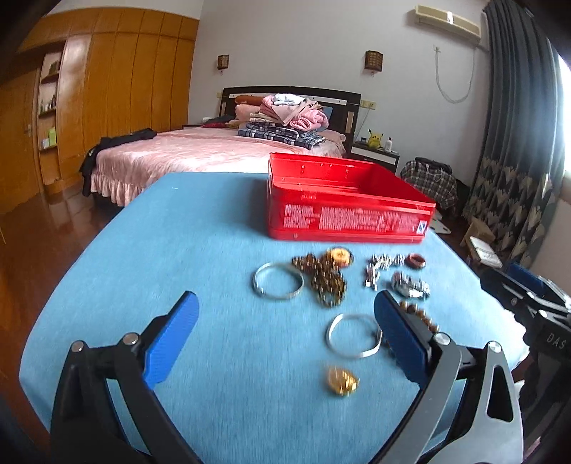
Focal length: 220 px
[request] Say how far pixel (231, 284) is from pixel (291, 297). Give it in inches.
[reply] about 2.3 in
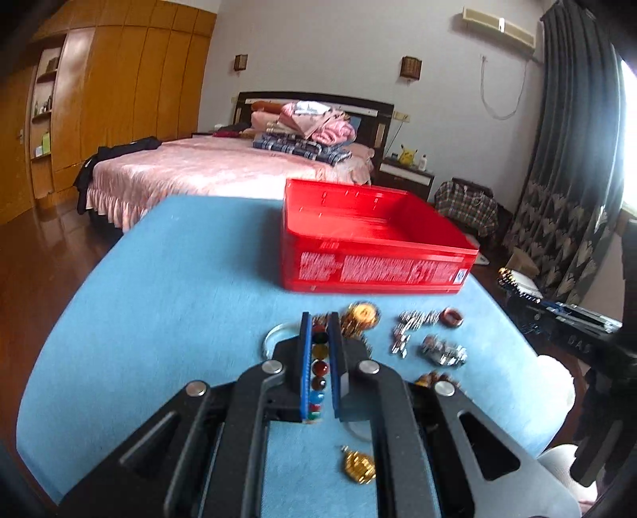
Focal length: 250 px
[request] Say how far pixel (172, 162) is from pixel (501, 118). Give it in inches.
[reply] about 106.9 in
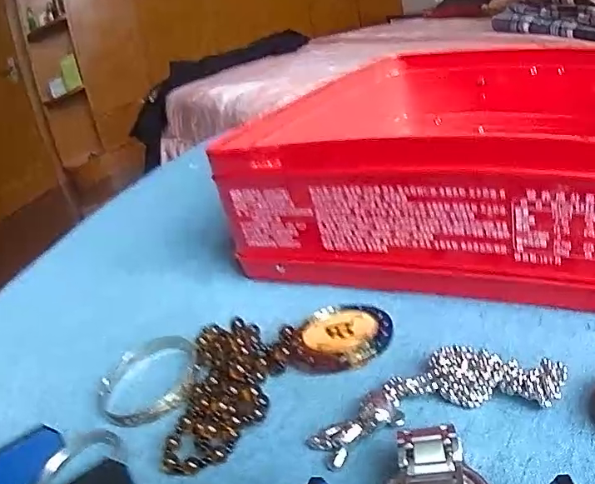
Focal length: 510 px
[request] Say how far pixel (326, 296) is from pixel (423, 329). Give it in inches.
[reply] about 2.1 in
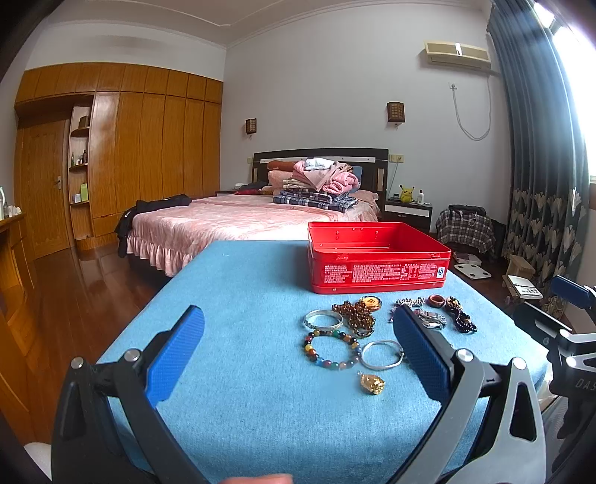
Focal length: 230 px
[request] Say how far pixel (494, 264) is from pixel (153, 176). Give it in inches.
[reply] about 171.2 in
